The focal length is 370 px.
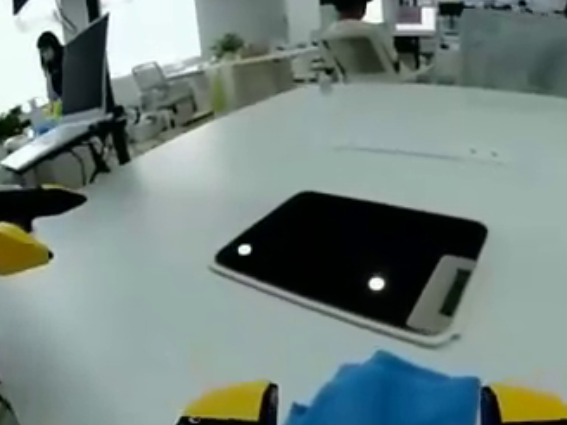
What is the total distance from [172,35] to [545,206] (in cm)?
541.1

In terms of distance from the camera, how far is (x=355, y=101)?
0.91 meters

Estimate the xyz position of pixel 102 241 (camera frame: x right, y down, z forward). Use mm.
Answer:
(-249, 36, 455)

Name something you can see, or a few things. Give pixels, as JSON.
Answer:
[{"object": "mirror", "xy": [348, 260]}]

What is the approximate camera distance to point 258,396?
0.329 ft

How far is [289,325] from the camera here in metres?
0.26

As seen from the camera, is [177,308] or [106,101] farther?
[106,101]

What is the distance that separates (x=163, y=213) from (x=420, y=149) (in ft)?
1.29

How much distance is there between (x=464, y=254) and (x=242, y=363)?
20.2cm

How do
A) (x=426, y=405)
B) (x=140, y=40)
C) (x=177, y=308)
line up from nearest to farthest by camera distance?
(x=426, y=405) < (x=177, y=308) < (x=140, y=40)

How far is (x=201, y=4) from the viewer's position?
4.86 meters

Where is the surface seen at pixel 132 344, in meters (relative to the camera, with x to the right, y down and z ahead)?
(-0.131, 0.107, 0.274)

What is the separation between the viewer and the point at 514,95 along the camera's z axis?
814 mm

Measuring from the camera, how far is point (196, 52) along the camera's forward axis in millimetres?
5029

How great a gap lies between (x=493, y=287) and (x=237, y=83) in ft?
12.46

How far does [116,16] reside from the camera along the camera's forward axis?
13.264ft

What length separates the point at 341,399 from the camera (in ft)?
0.59

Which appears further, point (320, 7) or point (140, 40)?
point (320, 7)
